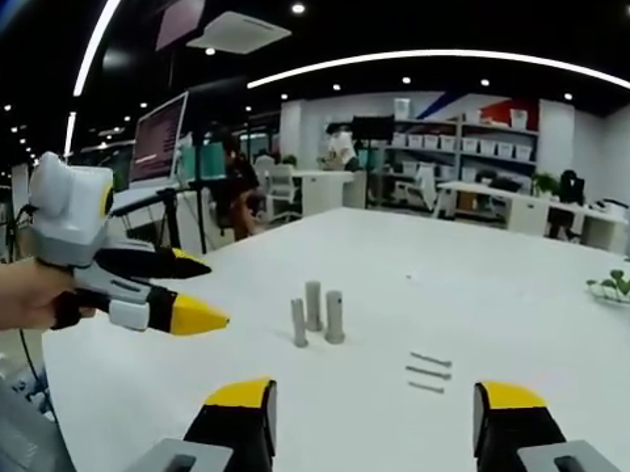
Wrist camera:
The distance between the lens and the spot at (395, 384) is 0.8 ft.
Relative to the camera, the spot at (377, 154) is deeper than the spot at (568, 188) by 7.0 ft.
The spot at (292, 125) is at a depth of 20.0 ft.
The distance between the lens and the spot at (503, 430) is 0.2 ft.
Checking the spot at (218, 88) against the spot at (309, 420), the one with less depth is the spot at (309, 420).
